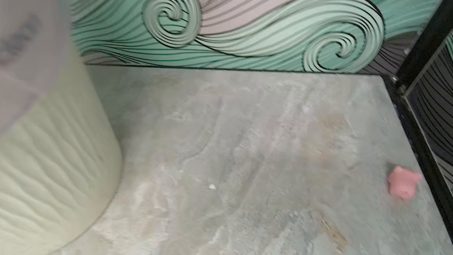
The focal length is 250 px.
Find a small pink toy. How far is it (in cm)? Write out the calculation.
Position in the image: (403, 184)
Edge pixels: (397, 196), (408, 169)
Apparent size = √((408 − 397)² + (196 − 169)²) = 29 px
True size ≈ 3.9 cm
Depth = focal length × true size / apparent size = 250 × 3.9 / 29 = 33.6 cm
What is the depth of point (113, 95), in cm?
47.4
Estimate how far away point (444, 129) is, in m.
0.43
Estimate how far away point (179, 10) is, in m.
0.47
